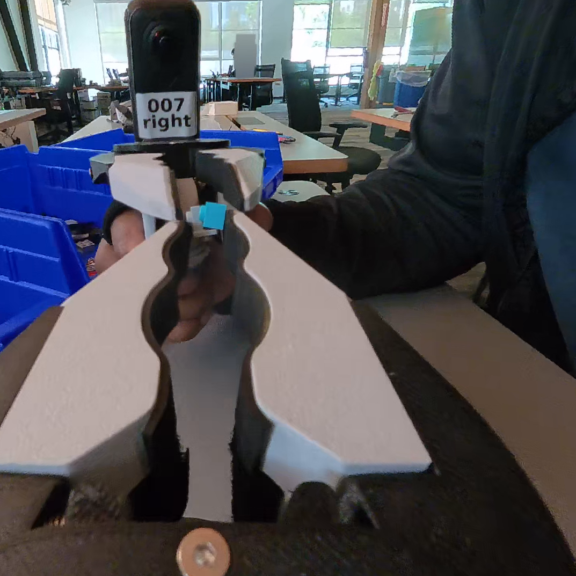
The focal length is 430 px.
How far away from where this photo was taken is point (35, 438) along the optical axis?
0.204 ft

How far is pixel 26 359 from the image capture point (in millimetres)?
74

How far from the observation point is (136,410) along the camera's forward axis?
0.069 meters

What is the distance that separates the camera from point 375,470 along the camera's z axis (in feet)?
0.226

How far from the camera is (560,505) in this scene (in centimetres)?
24.7

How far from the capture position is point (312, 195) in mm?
748

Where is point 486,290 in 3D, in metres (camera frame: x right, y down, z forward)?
(0.185, -0.001, 0.478)

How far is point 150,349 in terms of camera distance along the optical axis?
81 millimetres

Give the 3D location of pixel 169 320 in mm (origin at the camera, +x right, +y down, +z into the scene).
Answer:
(-31, 8, 105)

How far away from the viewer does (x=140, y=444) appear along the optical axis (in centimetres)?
6.8

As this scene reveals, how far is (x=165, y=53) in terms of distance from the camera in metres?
0.242

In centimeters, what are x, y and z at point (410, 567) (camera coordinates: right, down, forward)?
(1.3, 3.1, 5.5)
